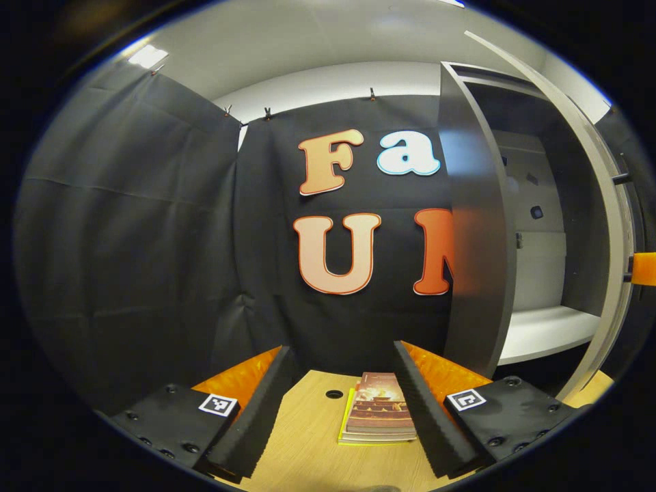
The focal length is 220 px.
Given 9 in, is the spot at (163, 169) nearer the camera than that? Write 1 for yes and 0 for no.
0
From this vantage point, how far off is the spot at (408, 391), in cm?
9.0 cm
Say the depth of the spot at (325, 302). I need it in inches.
29.7 in
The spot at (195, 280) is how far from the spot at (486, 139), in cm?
88.3 cm
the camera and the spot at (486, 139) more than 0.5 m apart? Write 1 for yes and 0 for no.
0
